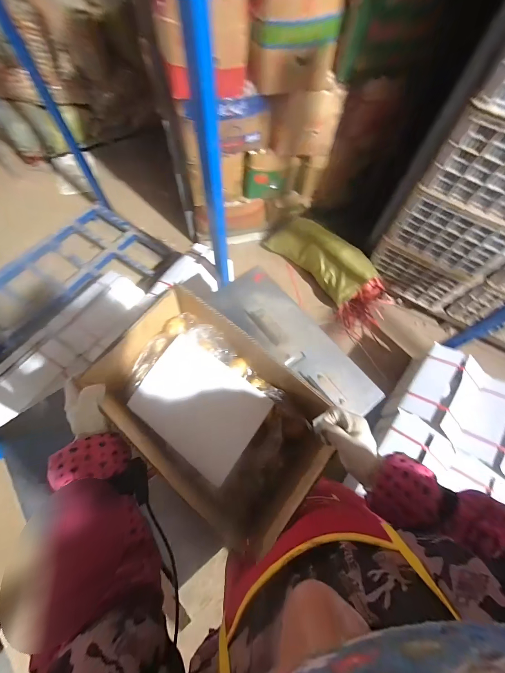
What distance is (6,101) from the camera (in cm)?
182.8

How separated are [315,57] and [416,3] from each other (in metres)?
0.411

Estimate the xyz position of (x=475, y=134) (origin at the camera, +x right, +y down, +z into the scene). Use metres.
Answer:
(0.789, -0.714, 0.942)

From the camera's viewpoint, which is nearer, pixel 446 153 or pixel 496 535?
pixel 496 535

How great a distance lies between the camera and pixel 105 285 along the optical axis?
126.8 centimetres

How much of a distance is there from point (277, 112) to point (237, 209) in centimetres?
59.7

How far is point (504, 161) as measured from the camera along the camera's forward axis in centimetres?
94.6

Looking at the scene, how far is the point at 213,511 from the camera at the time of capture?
0.461 meters

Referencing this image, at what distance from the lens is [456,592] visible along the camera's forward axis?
0.191m

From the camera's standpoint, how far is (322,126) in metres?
1.286

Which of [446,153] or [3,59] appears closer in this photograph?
[446,153]

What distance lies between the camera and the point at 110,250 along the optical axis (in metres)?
1.677

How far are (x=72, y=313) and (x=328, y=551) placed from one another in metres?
1.372

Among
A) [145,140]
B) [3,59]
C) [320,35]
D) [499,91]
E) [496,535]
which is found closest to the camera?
[496,535]

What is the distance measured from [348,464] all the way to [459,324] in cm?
170.7

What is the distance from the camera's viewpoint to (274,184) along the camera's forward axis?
1569mm

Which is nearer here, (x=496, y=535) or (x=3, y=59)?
(x=496, y=535)

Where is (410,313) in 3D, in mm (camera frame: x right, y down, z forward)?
(1043, -152, 1754)

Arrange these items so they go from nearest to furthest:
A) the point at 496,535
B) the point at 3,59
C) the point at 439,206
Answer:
1. the point at 496,535
2. the point at 439,206
3. the point at 3,59

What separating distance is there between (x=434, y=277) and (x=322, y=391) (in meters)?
1.185

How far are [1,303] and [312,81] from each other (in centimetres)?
201.9

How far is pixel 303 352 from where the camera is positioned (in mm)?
800

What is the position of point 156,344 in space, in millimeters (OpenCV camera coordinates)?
(-215, 19, 598)
